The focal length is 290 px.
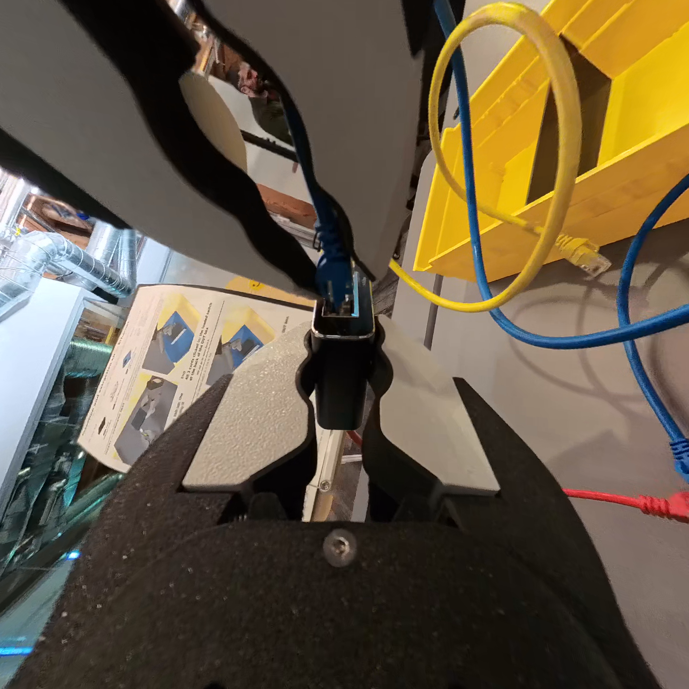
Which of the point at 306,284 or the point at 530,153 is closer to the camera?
the point at 306,284

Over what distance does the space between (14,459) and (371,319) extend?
10.441 ft

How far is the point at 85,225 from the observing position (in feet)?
10.071

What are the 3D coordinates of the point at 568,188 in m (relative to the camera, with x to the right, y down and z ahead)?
(0.076, -0.053, 0.098)

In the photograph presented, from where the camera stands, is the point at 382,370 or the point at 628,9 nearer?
the point at 382,370

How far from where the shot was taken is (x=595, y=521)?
21.4 cm

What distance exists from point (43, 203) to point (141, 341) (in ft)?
12.462

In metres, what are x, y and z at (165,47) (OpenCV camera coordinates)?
(-0.033, -0.055, 0.053)

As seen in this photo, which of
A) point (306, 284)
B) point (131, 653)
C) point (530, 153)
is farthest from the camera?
point (530, 153)

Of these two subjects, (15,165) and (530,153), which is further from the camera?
(530,153)

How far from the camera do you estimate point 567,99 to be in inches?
3.58

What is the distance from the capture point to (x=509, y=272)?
1.128 ft

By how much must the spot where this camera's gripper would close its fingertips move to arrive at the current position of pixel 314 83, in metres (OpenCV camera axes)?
(-0.004, -0.036, -0.095)

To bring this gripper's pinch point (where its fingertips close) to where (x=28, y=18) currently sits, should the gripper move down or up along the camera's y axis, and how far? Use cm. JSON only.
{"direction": "up", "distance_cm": 3.7}

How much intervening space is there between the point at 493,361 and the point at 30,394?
3.062 metres

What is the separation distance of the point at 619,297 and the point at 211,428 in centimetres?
28.9

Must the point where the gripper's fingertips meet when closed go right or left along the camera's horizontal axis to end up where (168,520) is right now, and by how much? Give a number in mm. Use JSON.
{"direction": "left", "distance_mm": 33}

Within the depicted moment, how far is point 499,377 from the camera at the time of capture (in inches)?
13.07

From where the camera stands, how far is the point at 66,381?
3386mm

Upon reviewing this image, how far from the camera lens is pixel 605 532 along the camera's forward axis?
206 millimetres

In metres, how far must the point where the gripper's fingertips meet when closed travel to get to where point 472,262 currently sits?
0.256

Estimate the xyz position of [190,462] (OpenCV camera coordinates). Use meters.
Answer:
(-0.035, 0.027, 0.066)

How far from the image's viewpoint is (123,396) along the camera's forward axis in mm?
444

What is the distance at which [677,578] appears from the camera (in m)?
0.170

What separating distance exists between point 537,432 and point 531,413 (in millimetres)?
18

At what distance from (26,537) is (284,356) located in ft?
15.650

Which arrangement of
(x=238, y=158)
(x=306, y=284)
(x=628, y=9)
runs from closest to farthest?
(x=306, y=284), (x=238, y=158), (x=628, y=9)
